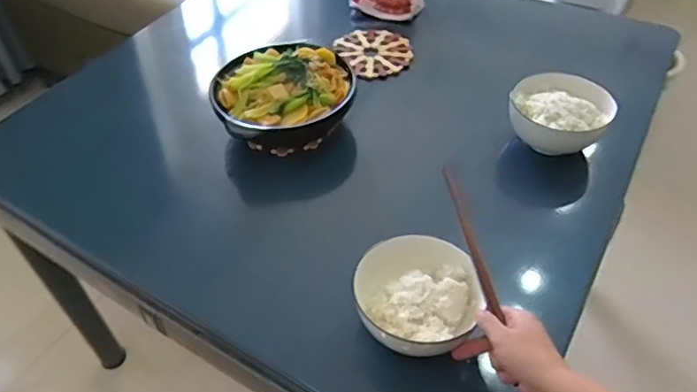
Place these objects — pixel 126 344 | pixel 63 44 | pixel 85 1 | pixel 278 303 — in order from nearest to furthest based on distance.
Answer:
pixel 278 303 < pixel 126 344 < pixel 85 1 < pixel 63 44

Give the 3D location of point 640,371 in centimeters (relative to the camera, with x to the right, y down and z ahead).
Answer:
(79.5, 48.1, 150.6)

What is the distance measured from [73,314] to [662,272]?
1.64 m

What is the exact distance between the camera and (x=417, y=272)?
62.1 centimetres

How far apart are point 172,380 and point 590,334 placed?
1.18 meters

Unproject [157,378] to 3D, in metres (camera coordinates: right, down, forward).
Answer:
(-0.548, 0.520, 1.459)

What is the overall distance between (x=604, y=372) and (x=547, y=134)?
101.9 cm

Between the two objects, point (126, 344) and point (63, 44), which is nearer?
point (126, 344)

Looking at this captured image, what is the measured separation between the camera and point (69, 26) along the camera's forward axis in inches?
73.36

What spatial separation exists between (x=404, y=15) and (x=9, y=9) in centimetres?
173.4

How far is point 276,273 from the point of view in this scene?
3.002 feet

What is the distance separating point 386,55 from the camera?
1.05 meters

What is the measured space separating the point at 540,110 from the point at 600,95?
0.318 ft

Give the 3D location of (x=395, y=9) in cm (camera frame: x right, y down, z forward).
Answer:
(9.6, -39.1, 113.2)

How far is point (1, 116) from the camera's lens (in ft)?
7.21

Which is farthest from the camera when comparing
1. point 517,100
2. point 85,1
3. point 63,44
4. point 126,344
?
point 63,44

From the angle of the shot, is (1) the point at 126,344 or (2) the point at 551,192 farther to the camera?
(1) the point at 126,344

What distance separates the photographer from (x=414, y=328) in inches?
23.14

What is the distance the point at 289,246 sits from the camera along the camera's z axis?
2.988ft

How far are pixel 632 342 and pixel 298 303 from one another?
1.08 meters

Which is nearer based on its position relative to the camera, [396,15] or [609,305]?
[396,15]

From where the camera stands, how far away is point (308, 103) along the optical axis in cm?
83.9

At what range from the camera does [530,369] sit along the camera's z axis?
1.606 ft
